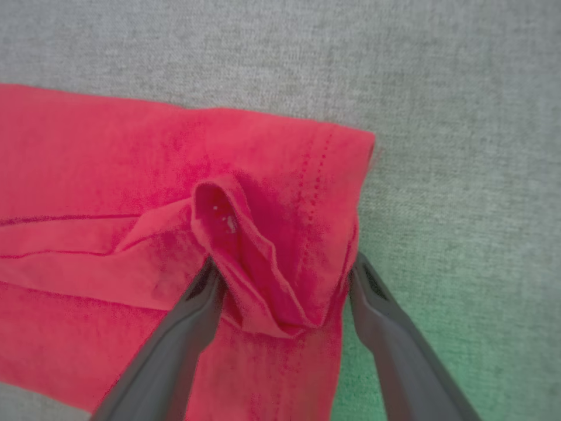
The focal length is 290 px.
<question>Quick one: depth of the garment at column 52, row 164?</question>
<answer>Depth: 0.116m.</answer>
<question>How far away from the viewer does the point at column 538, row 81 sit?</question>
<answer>Close to 0.095m.</answer>
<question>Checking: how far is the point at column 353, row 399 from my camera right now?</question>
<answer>0.097m, roughly.</answer>
